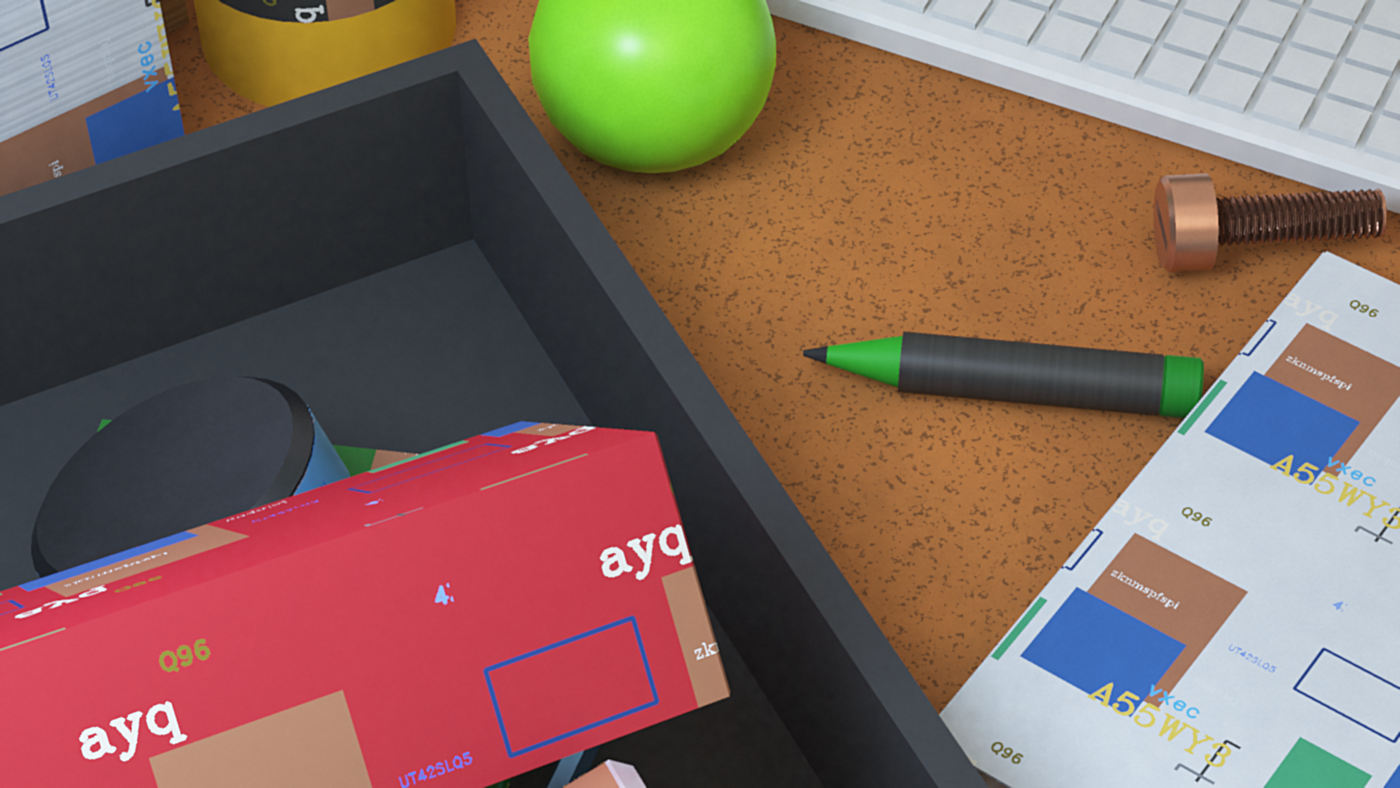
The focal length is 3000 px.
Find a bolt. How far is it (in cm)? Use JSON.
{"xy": [1253, 219], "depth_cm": 93.9}
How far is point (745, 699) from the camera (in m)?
0.838
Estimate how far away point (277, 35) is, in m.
0.982
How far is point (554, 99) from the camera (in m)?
0.952
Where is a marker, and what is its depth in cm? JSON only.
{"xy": [1025, 372], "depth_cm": 90.1}
